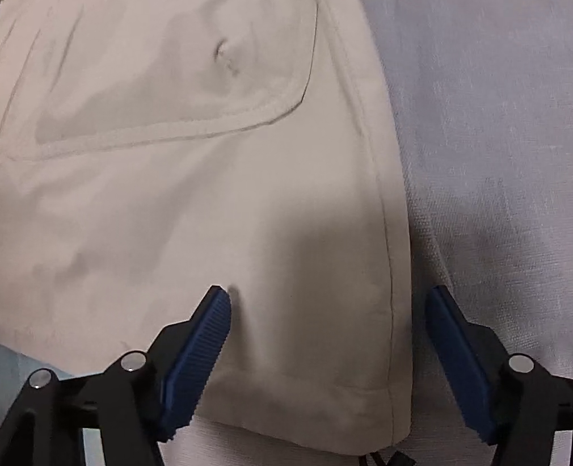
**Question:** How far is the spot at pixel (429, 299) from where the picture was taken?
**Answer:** 0.099 meters.

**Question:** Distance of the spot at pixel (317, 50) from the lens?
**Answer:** 0.130 meters.

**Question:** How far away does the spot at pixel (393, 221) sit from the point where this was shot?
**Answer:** 0.106 meters.

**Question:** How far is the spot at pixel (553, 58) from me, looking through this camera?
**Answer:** 0.110 meters.

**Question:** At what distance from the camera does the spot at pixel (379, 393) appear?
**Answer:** 0.101 meters.

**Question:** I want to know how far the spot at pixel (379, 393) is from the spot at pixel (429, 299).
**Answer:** 0.034 meters.

